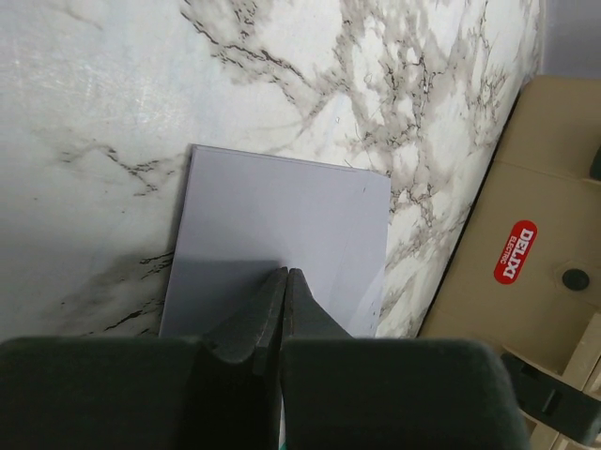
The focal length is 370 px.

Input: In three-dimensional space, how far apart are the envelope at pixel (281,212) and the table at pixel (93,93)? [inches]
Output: 2.9
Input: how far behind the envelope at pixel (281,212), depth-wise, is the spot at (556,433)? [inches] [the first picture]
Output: 9.9
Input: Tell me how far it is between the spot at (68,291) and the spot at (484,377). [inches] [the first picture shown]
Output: 3.4
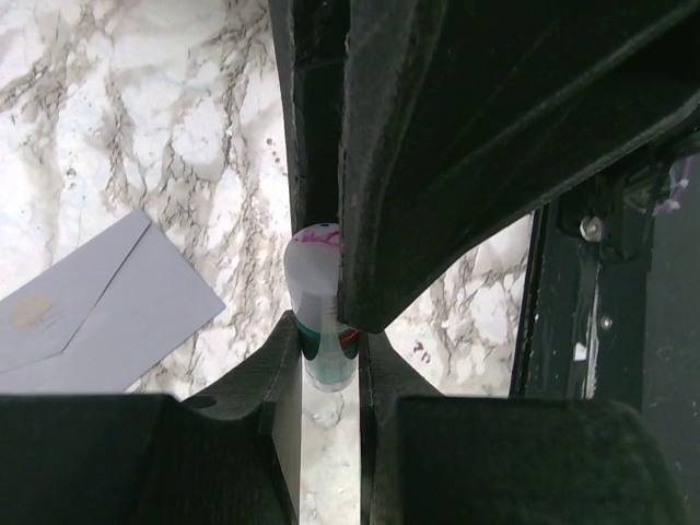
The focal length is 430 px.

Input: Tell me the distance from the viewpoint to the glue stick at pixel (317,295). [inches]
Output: 3.9
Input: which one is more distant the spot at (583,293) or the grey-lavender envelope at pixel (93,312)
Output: spot at (583,293)
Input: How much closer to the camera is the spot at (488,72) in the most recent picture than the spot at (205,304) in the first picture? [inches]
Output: 2.3
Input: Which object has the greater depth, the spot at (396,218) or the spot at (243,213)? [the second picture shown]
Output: spot at (243,213)
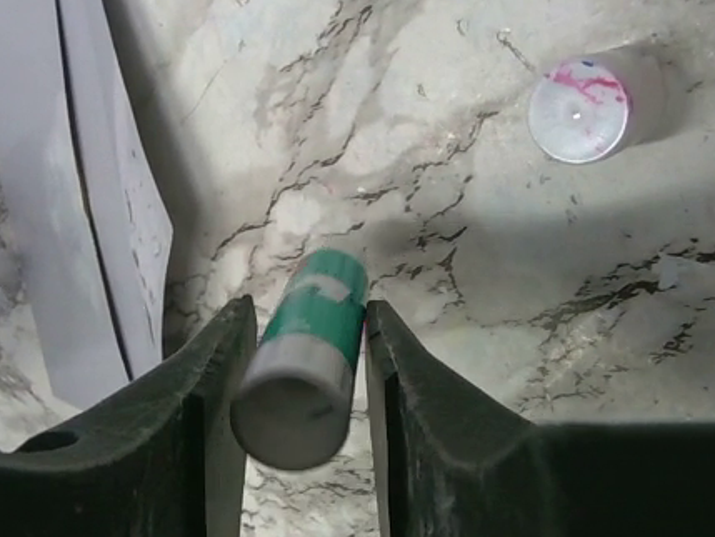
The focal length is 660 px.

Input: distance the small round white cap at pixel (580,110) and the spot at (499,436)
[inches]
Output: 2.7
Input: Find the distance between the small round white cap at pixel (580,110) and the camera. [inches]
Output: 4.7
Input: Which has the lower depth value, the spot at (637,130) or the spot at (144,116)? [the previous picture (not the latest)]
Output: spot at (637,130)
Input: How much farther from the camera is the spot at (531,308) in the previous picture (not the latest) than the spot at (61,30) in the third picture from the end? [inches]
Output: 13.8
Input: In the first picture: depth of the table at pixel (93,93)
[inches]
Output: 2.8
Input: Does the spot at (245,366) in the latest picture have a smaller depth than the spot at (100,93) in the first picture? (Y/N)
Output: N.
